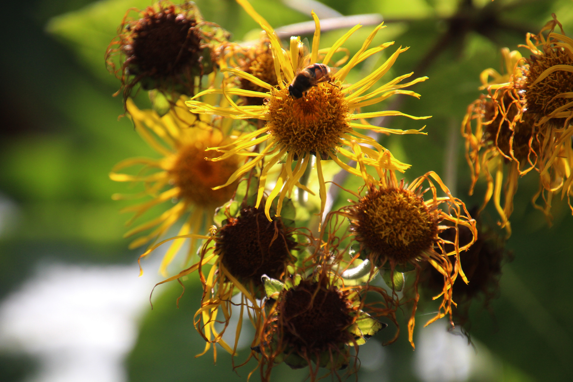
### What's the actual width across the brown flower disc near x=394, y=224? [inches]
0.9 inches

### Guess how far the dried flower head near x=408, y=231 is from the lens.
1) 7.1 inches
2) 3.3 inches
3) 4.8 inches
1)

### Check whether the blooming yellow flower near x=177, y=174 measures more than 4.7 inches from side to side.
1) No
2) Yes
1)

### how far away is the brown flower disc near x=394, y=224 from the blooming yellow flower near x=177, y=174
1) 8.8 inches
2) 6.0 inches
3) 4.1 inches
3)

